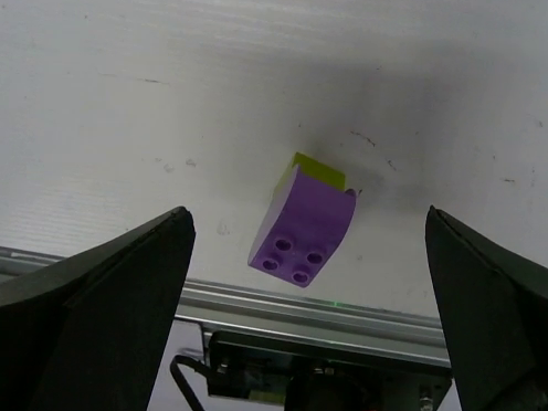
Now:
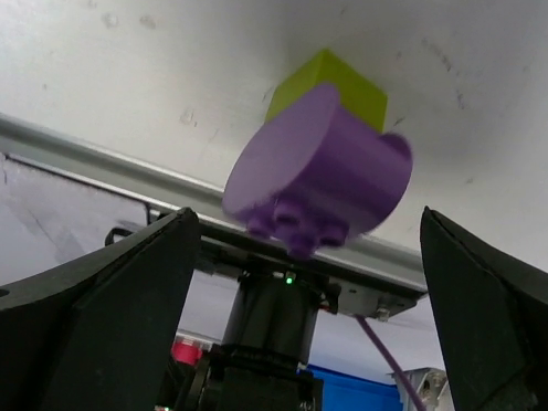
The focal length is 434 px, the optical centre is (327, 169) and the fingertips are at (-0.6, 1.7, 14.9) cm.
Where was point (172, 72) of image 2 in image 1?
[208, 195]
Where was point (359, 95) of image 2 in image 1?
[322, 174]
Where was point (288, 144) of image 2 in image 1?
[278, 206]
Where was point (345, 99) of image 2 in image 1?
[311, 176]
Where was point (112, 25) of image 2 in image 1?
[169, 171]
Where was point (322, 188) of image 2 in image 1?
[298, 220]
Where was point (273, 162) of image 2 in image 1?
[271, 220]
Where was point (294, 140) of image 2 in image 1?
[280, 202]
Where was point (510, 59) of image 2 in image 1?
[406, 129]
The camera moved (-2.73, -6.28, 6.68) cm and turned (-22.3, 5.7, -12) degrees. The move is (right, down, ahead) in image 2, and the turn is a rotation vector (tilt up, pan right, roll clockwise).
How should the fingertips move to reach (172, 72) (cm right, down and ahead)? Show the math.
In image 1: (208, 195)
Lens distortion: small
With the camera's turn undone = (208, 195) rotated by (22.3, -5.7, 12) degrees = (166, -14)
Shift in y = -14 - 72 = -86 px
Pixels from centre = -14 - 169 = -183 px
Depth = (focal length * move down - pixels from centre * move ahead) / shift = (434 * (-6.28) - (-183) * 6.68) / (-86) = (-2725.52 - (-1222.44)) / (-86) = -1503.08 / (-86) = 17.5 cm
Right of the camera = (x - centre x) * depth / focal length = (172 - 327) * 17.5 / 434 = -6.2 cm
Down from the camera = (y - centre y) * depth / focal length = (72 - 169) * 17.5 / 434 = -3.9 cm
Offset = (right, down, depth) - fingertips = (-6.2, -3.9, 17.5) - (-0.6, 1.7, 14.9) = (-5.6, -5.6, 2.6) cm
Between the fingers? no
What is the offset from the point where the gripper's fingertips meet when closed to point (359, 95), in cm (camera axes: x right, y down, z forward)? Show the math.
In image 1: (322, 174)
Lens distortion: small
With the camera's turn undone = (322, 174) rotated by (22.3, -5.7, 12) degrees = (294, -9)
Shift in y = -9 - 95 = -104 px
Pixels from centre = -9 - 169 = -178 px
Depth = (focal length * move down - pixels from centre * move ahead) / shift = (434 * (-6.28) - (-178) * 6.68) / (-104) = (-2725.52 - (-1189.04)) / (-104) = -1536.48 / (-104) = 14.8 cm
Right of the camera = (x - centre x) * depth / focal length = (359 - 327) * 14.8 / 434 = 1.1 cm
Down from the camera = (y - centre y) * depth / focal length = (95 - 169) * 14.8 / 434 = -2.5 cm
Offset = (right, down, depth) - fingertips = (1.1, -2.5, 14.8) - (-0.6, 1.7, 14.9) = (1.7, -4.2, -0.1) cm
Between the fingers? no
